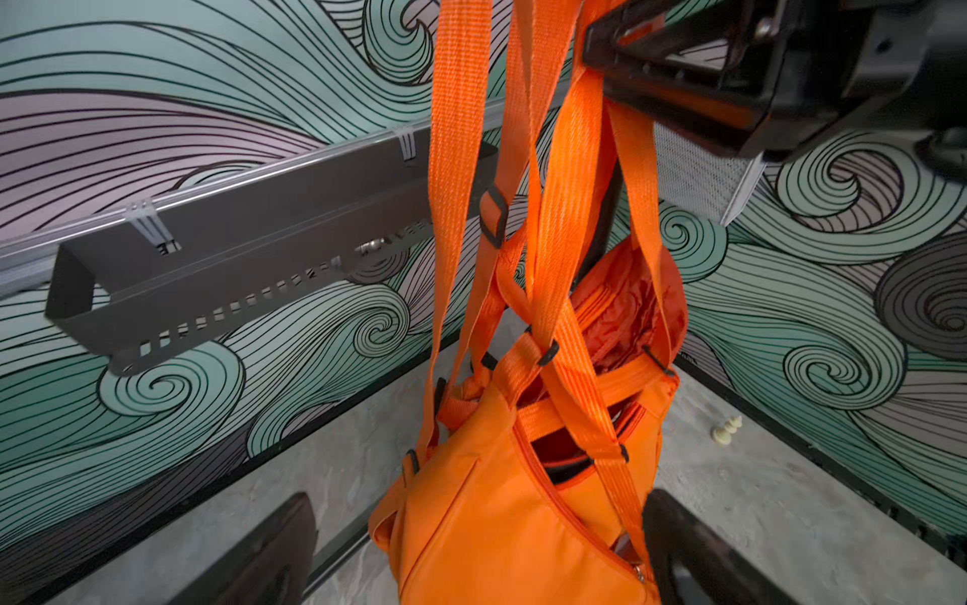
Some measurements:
the orange bag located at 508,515 distance (gripper tips)	21 centimeters.
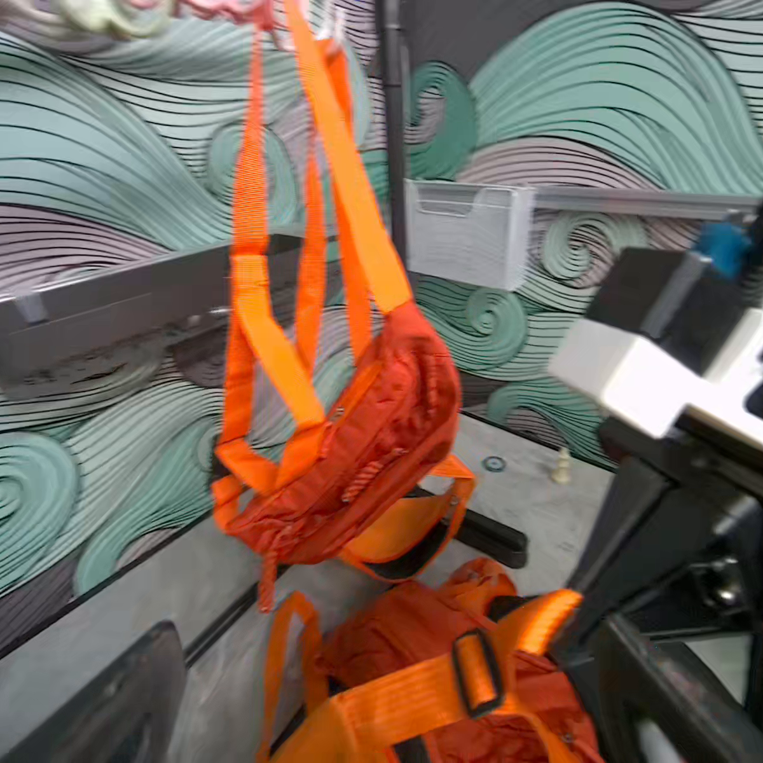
the orange strap located at 405,703 distance (gripper tips)	15 centimeters.
